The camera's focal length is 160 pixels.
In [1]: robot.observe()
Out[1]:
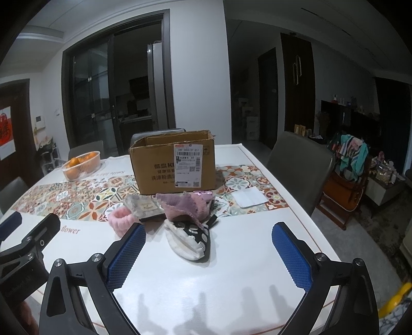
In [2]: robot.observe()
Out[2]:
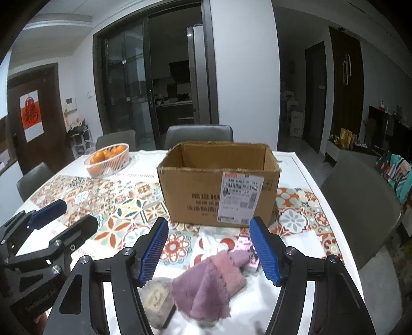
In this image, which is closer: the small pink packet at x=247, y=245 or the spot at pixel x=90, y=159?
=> The small pink packet at x=247, y=245
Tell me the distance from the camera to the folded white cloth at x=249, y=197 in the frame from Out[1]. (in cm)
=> 41cm
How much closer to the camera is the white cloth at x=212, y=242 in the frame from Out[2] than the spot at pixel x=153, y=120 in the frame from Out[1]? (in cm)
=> 147cm
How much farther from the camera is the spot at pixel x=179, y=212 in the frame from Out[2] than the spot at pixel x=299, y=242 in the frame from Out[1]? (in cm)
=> 27cm
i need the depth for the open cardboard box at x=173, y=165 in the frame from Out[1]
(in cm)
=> 42cm
